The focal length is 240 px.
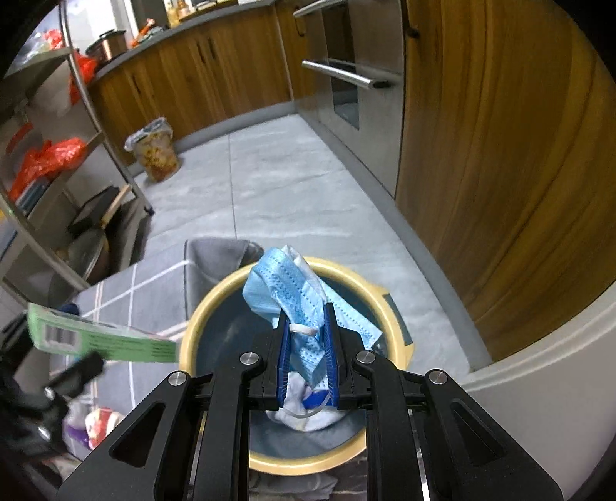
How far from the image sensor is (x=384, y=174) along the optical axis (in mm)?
566

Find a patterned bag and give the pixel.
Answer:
(153, 150)

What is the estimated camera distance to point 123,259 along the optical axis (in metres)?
0.603

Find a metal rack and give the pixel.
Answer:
[57, 185]

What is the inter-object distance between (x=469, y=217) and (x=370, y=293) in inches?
8.68

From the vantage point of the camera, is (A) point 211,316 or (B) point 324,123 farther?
(B) point 324,123

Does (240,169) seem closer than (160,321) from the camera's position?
No

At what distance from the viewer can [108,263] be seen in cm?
53.6

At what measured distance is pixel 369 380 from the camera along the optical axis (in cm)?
7.0

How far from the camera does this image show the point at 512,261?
0.241m

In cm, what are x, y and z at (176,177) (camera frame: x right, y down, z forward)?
(-69.0, -40.5, 105.7)

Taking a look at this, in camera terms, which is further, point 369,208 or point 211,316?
point 369,208

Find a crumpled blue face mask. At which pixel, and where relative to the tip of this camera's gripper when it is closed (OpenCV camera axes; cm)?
(293, 293), offset (-0.9, -1.7, -1.0)

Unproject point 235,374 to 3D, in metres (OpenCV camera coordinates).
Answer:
(-0.024, 0.039, 0.067)

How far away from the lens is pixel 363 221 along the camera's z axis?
688 millimetres

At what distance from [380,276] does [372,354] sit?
51.5cm

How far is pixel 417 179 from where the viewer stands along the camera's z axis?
0.428 metres

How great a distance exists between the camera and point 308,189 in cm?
80.8

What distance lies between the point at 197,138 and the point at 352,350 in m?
1.527

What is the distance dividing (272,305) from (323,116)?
934mm
